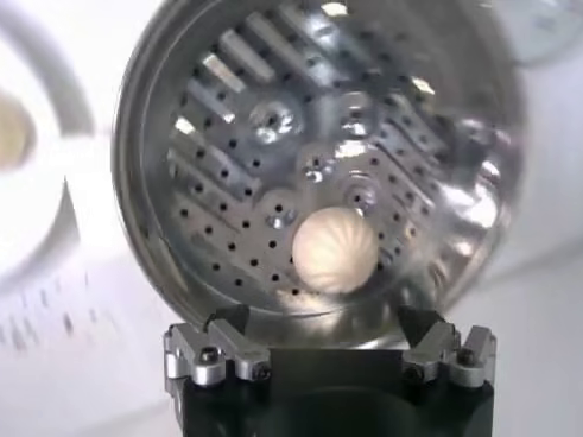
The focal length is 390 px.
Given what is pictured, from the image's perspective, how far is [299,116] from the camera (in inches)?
13.61

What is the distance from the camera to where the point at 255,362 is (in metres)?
0.146

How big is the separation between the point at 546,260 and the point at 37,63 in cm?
64.0

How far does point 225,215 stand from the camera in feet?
1.129

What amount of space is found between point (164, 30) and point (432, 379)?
0.249m

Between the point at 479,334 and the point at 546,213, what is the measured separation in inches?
19.37

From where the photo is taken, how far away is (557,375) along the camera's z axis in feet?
1.206

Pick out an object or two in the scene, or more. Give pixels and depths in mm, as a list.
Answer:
- bun (335, 251): 334 mm

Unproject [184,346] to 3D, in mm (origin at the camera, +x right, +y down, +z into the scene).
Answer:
(-43, 52, 158)

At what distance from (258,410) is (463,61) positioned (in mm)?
329

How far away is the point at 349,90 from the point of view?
35.3cm

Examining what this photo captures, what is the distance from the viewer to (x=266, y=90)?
335mm

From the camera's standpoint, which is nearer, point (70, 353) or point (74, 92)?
point (74, 92)

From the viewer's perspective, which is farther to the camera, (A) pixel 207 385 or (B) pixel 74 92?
(B) pixel 74 92

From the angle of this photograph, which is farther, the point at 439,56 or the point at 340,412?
the point at 439,56

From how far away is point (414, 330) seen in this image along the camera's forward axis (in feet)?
0.602

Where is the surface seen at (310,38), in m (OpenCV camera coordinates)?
(0.017, -0.155, 0.336)

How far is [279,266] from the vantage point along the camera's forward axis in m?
0.364
